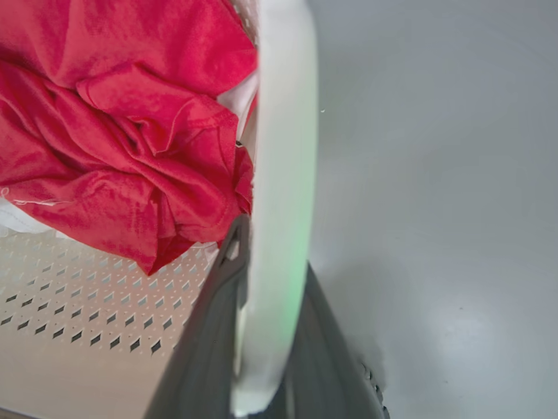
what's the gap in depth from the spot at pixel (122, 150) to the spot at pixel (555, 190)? 4.7 inches
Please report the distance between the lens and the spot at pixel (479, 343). 14.4 inches
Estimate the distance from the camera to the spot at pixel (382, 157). 11.5 inches
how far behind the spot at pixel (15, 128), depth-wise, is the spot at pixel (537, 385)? 8.8 inches
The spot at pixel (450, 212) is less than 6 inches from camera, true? no
